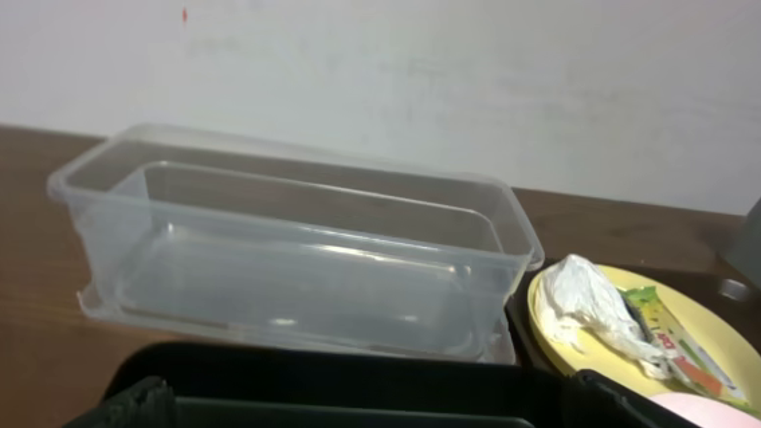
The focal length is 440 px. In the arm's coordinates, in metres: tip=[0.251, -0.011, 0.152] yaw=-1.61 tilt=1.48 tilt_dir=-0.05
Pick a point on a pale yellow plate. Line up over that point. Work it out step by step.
Pale yellow plate: pixel (721, 341)
Going straight down, the gripper lands: below the picture
Offset right in the picture ≈ 0.327 m
Offset up in the picture ≈ 0.207 m
Picture right, in the arm's axes = (cos(yaw), sin(yaw)) = (cos(-1.61), sin(-1.61)) = (-0.039, -0.999)
Picture up, in the arm's axes = (-sin(yaw), cos(yaw)) = (0.999, -0.039)
Move = offset right × picture right + offset up × picture up = 0.327 × (-0.039, -0.999) + 0.207 × (0.999, -0.039) = (0.194, -0.335) m
Target = tip + move = (0.251, -0.011) + (0.194, -0.335) = (0.445, -0.346) m
Distance to move = √(0.194² + (-0.335)²) = 0.387 m
Already lined up (within 0.02 m)? 0.387 ≥ 0.02, so no
